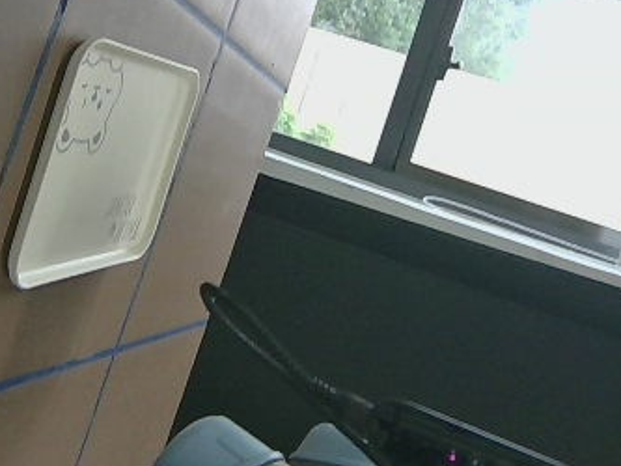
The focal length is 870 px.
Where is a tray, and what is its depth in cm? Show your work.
Location: (127, 99)
Endpoints: (70, 276), (142, 52)
Size in the image = √((142 − 70)² + (276 − 52)²) = 235 px
Real size ≈ 22.7 cm
Distance = focal length × real size / size in the image = 870 × 22.7 / 235 = 84.0 cm
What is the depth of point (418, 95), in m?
2.73
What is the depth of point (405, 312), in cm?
213.4
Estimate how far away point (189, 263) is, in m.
1.22
